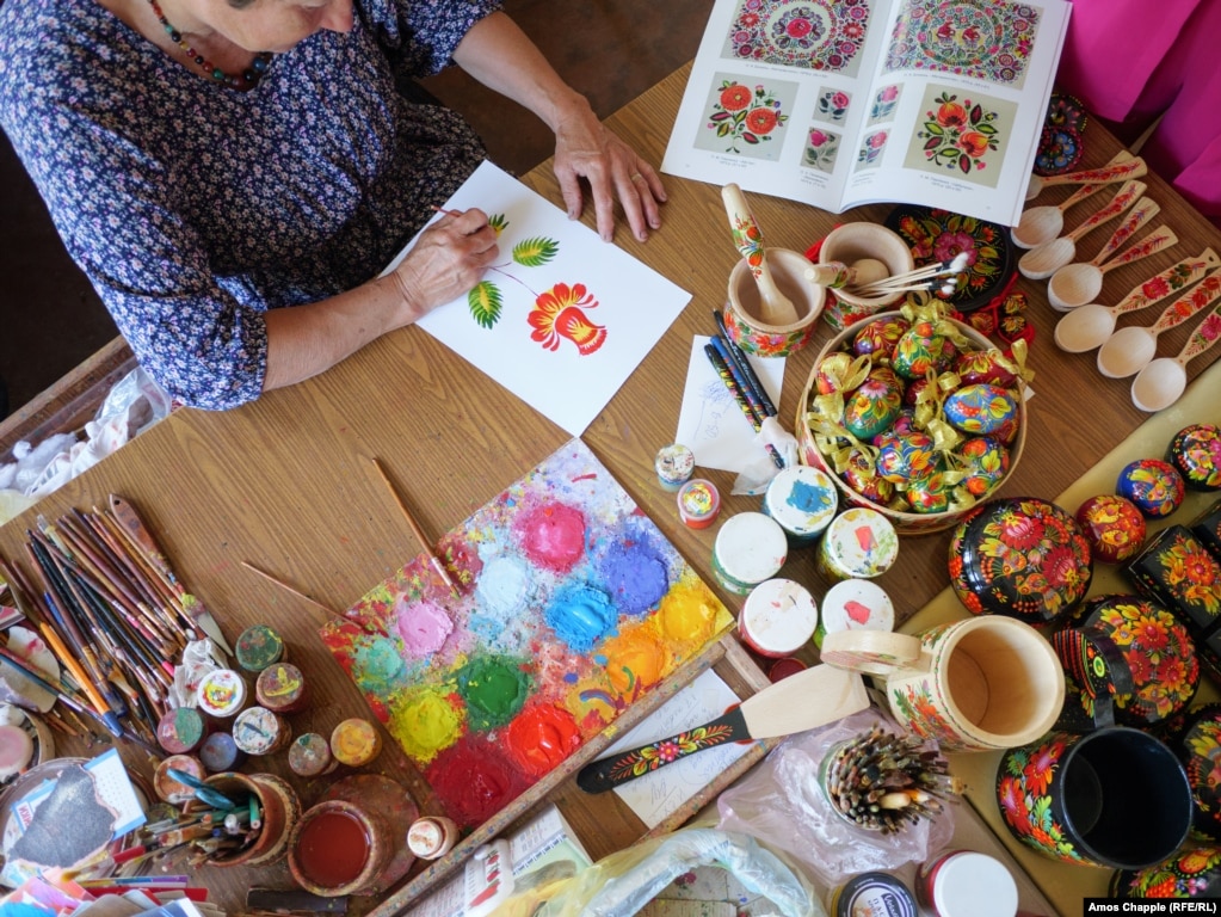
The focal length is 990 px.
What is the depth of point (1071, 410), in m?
1.104
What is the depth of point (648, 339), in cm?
112.7
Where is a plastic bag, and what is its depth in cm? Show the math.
Location: (812, 816)
Edges: (741, 779), (935, 850)
Size in pixels = √((935 − 741)² + (850 − 779)²) = 207 px
Real size ≈ 19.3 cm
Depth = focal length × real size ÷ size in pixels = 990 × 19.3 ÷ 207 = 92.3 cm
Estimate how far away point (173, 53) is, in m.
1.073
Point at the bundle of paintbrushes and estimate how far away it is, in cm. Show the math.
Location: (887, 780)
Edges: (818, 775), (964, 787)
Size in pixels = √((964 − 818)² + (787 − 775)²) = 146 px
Real size ≈ 13.0 cm
Depth = focal length × real size ÷ size in pixels = 990 × 13.0 ÷ 146 = 88.2 cm
